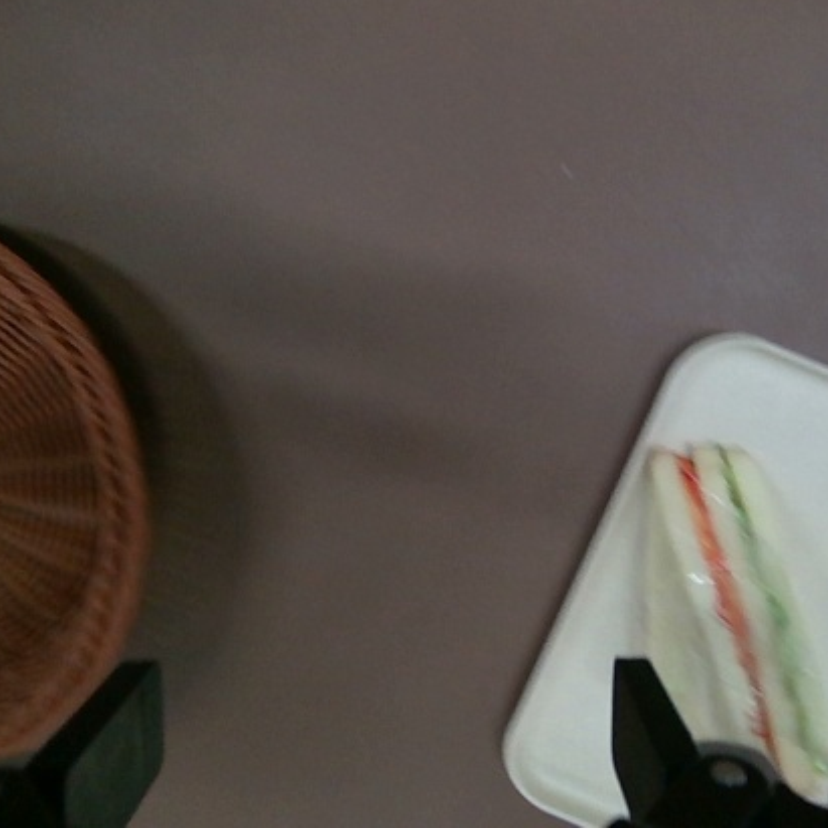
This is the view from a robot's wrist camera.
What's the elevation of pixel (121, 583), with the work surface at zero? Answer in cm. It's 4.5 centimetres up.
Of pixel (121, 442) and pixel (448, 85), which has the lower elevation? Pixel (448, 85) is lower.
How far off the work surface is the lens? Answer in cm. The camera is at 38.5 centimetres.
